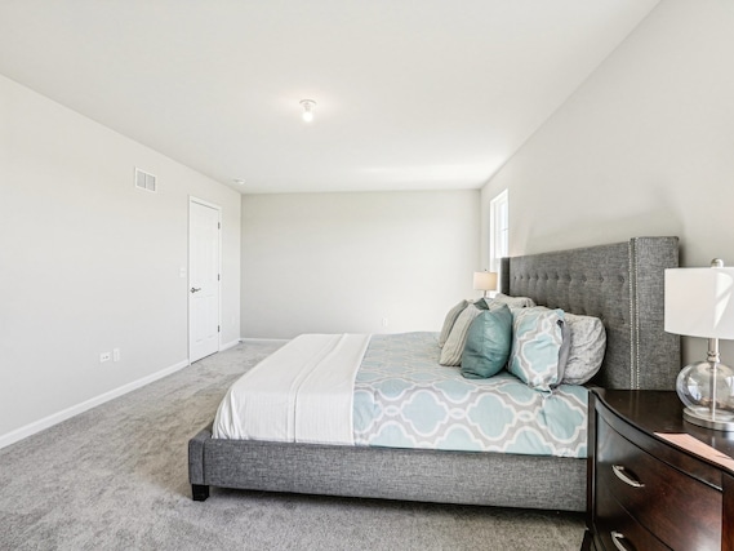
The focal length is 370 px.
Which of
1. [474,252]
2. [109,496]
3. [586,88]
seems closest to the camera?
[109,496]

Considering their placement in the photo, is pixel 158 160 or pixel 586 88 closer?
pixel 586 88

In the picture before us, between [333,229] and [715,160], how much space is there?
4816 mm

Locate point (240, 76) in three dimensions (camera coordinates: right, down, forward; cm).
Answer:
(-84, -131, 244)

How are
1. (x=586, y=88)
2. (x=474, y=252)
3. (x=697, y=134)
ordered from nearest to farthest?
(x=697, y=134)
(x=586, y=88)
(x=474, y=252)

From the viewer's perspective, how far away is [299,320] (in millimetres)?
5975

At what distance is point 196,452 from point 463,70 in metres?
2.70

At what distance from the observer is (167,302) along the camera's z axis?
4.22 m

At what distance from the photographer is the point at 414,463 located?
1790mm

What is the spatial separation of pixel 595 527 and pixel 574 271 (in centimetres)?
145

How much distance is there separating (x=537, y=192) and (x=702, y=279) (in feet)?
7.90

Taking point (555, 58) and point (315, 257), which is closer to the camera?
point (555, 58)

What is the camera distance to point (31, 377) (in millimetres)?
2665

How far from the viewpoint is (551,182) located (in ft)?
9.90

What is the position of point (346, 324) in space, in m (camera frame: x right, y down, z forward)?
(-0.33, 0.78, 5.88)

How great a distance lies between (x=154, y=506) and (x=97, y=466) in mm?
672

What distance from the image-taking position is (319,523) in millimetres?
1764

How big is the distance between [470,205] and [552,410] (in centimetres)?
429

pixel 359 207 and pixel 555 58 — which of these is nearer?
pixel 555 58

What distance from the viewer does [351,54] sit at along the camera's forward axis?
2190mm

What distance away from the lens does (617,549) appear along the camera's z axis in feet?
4.05

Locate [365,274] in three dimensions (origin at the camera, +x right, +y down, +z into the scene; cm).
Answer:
(-2, -2, 585)

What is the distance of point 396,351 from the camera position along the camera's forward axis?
2.78 m
